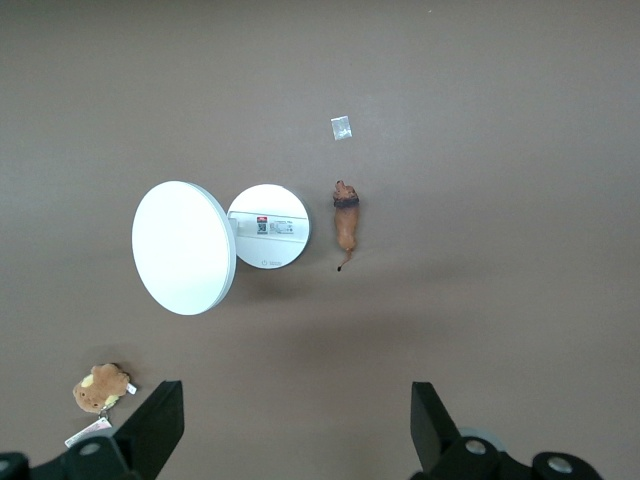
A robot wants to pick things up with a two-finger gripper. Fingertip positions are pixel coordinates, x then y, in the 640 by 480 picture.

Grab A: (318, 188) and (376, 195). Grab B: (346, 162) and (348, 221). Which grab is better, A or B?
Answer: A

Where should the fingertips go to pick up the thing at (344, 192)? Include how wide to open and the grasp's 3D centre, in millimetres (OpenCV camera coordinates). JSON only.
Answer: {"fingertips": [[323, 218], [371, 213]], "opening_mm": 64, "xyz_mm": [32, -37, 512]}

